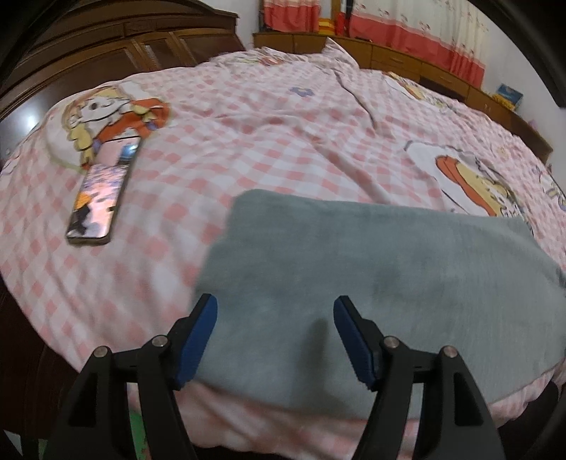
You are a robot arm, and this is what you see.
Is point (113,115) in front of point (367,231), as seen from the camera? Yes or no? no
How far is point (218,128) from where the picture was taken? [centimetres] Don't use digits. twenty-nine centimetres
If you measured from the camera, would point (198,258) or point (248,82) be closer? point (198,258)
I'm trying to tell which is farther from the camera, point (188,138) or point (176,368). point (188,138)
